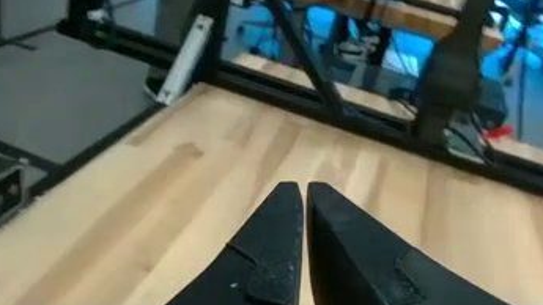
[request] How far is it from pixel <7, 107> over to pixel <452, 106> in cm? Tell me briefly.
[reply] roughly 208.7 cm
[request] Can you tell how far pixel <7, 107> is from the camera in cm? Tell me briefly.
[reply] 224.2 cm from the camera.
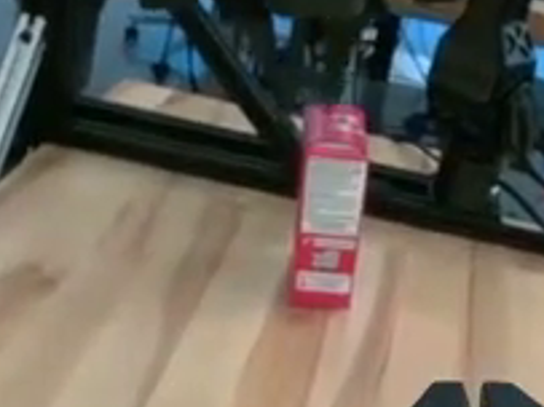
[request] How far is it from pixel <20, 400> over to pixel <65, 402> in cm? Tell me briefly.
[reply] roughly 2.3 cm
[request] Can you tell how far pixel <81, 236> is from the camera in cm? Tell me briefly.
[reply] 65.6 cm from the camera.
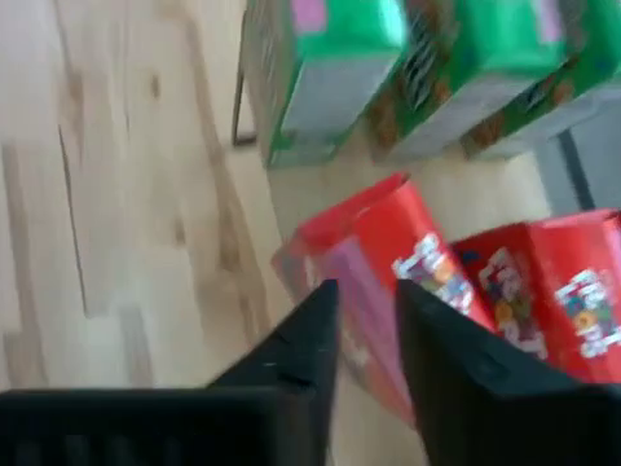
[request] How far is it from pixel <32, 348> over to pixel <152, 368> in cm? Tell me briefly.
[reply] roughly 9.0 cm
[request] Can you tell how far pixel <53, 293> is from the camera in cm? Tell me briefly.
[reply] 35.3 cm from the camera.
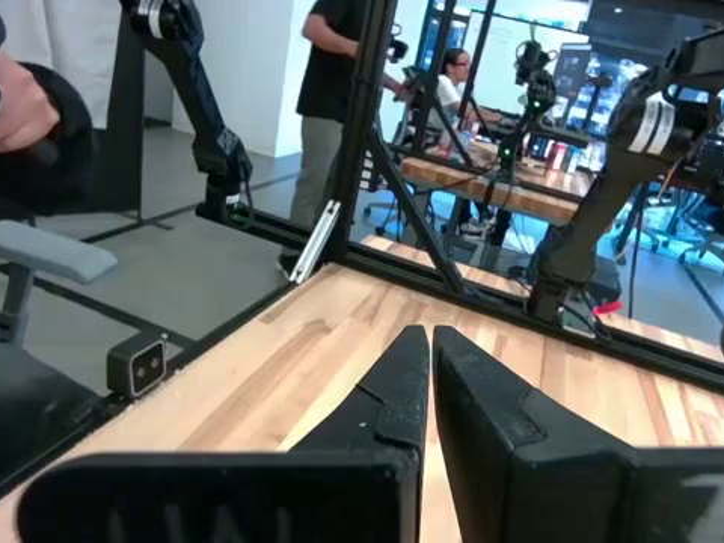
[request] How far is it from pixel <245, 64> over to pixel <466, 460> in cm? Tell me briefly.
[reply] roughly 436.5 cm
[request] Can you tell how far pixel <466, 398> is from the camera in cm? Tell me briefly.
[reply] 7.4 cm from the camera.
